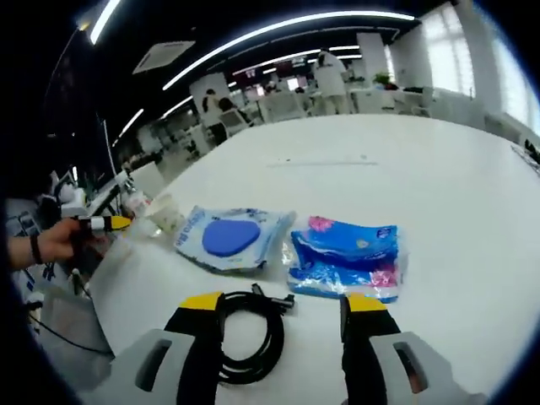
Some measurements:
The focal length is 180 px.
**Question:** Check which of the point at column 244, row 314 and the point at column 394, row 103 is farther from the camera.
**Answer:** The point at column 394, row 103.

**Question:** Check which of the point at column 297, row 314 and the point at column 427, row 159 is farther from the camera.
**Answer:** The point at column 427, row 159.

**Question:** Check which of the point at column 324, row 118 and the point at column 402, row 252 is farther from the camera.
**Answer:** The point at column 324, row 118.

